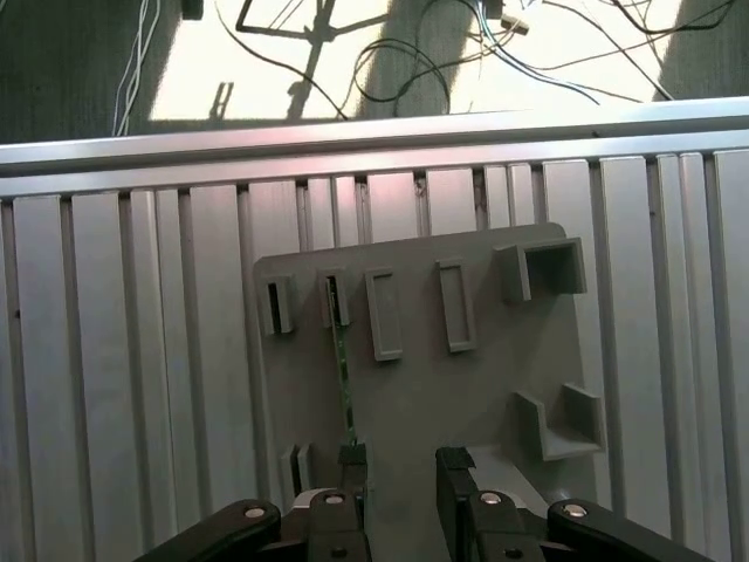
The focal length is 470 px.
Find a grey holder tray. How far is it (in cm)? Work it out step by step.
Pixel: (515, 386)
Edge pixels: (271, 419), (582, 380)
Size in pixels = sqrt((582 - 271)^2 + (419 - 380)^2) = 313 px
True size ≈ 20.5 cm
Depth = focal length * true size / size in pixels = 470 * 20.5 / 313 = 30.8 cm
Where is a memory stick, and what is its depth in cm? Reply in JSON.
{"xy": [343, 375], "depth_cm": 29.2}
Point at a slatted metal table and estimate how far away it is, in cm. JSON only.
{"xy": [117, 351], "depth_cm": 30.6}
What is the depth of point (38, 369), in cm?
30.5
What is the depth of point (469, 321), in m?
0.291
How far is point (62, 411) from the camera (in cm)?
30.5
